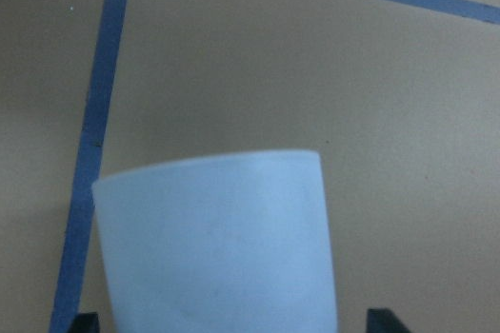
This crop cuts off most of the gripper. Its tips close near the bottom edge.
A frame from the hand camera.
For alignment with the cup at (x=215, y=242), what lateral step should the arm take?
Left 0.7 centimetres
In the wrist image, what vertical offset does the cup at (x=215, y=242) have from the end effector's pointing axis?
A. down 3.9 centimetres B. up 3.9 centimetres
B.
